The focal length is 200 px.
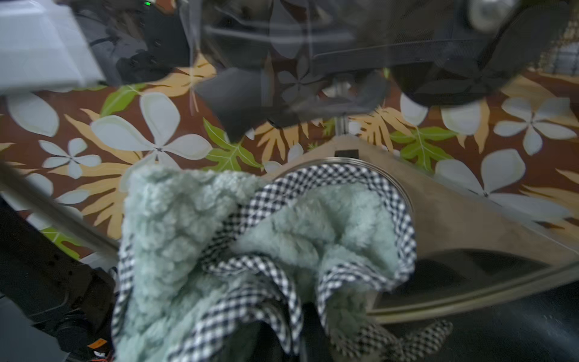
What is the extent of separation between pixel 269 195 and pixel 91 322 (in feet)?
1.40

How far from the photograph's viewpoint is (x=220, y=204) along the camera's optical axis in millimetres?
67

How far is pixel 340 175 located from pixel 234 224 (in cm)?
4.1

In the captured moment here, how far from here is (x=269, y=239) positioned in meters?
0.07

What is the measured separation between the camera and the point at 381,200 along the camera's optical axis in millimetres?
75

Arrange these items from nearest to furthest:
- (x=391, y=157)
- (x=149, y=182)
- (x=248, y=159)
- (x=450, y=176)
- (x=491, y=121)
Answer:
(x=149, y=182) → (x=491, y=121) → (x=450, y=176) → (x=391, y=157) → (x=248, y=159)

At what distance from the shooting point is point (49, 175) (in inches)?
18.34

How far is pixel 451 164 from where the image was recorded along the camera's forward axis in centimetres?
50.0

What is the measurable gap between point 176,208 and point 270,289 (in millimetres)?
37

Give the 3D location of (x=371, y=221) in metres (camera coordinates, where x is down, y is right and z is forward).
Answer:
(0.014, 0.031, 0.075)

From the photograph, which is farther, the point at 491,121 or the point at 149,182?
the point at 491,121

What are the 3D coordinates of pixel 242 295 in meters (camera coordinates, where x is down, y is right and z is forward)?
(0.032, -0.013, 0.060)

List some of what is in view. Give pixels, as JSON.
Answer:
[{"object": "cloth", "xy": [219, 250]}]

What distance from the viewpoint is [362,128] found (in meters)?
0.74

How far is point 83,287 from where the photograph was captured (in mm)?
305

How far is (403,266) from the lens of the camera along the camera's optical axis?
0.225 ft

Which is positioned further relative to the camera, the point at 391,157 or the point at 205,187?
the point at 391,157

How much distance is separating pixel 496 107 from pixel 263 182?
1.710 feet
